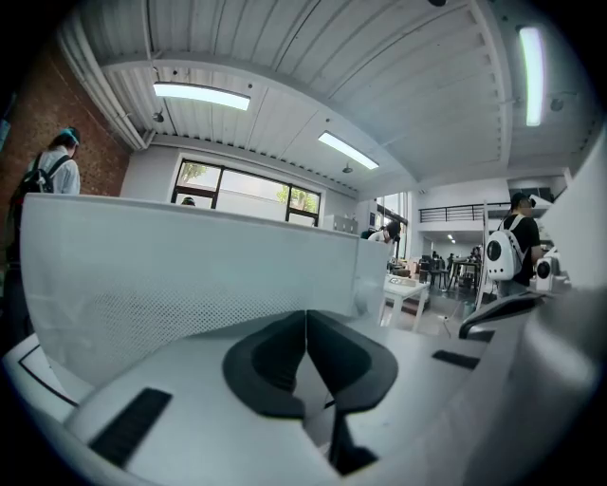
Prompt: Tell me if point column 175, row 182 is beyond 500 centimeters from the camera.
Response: No

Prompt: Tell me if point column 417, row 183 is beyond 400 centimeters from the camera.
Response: No

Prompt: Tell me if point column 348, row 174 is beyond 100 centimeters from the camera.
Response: Yes

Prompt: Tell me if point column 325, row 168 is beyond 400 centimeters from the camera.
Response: No

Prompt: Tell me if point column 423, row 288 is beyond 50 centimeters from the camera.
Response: Yes

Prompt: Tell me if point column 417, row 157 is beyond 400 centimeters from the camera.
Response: No

